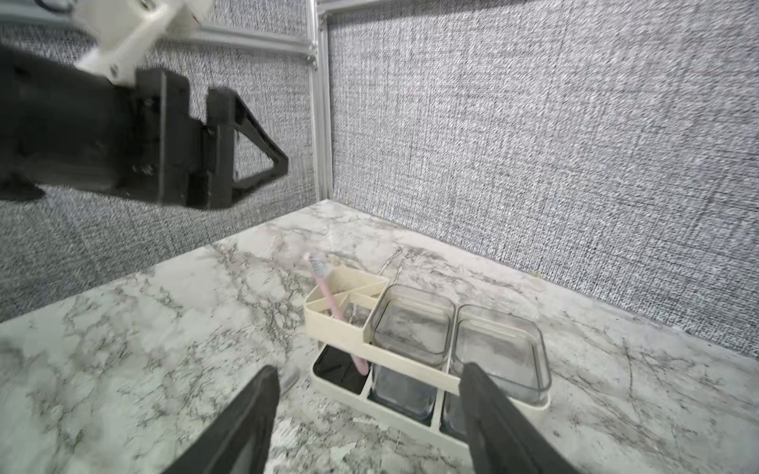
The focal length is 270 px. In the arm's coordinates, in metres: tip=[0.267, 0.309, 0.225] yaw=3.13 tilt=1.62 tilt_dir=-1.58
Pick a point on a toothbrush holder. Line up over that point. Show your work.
Toothbrush holder: pixel (337, 333)
Going straight down, the gripper lands: below the image
Gap right in the image ≈ -0.034 m
Gap up in the image ≈ 0.135 m
Image right, in the arm's axes = (cos(yaw), sin(yaw)) = (cos(3.13), sin(3.13)) = (-1.000, 0.012)
Image up, in the arm's axes = (-sin(yaw), cos(yaw)) = (-0.012, -1.000)
Move = gap right × image right + gap up × image up = -0.034 × (-1.000, 0.012) + 0.135 × (-0.012, -1.000) = (0.032, -0.135) m
Target = tip + move = (0.267, 0.309) + (0.032, -0.135) = (0.299, 0.174) m
Distance to move = √(0.032² + (-0.135)²) = 0.139 m
Lined up to begin with (within 0.02 m)? 0.139 ≥ 0.02, so no
